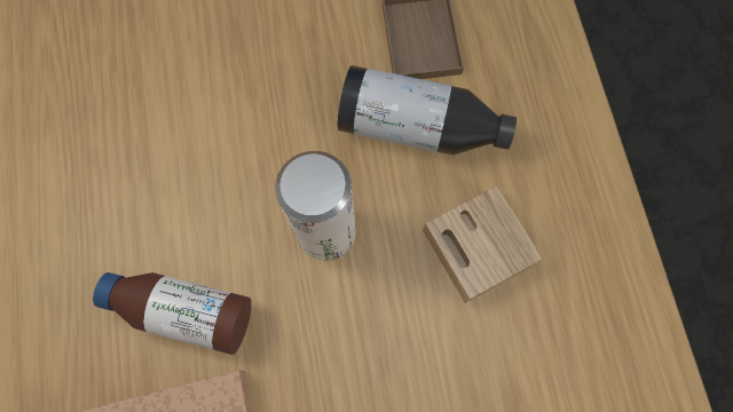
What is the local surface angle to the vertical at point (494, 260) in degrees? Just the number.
90

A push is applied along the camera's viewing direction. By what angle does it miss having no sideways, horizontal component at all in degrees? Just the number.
17

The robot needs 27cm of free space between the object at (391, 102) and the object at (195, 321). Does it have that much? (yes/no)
no

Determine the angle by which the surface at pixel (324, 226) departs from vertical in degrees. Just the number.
1

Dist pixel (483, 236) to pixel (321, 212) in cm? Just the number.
17

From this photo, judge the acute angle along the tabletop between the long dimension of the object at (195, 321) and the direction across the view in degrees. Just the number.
14

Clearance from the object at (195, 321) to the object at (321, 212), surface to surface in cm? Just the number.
6

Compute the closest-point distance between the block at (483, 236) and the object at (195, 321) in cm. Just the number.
16

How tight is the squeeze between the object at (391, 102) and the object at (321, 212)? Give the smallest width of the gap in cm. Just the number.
6

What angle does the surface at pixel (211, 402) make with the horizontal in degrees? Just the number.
0

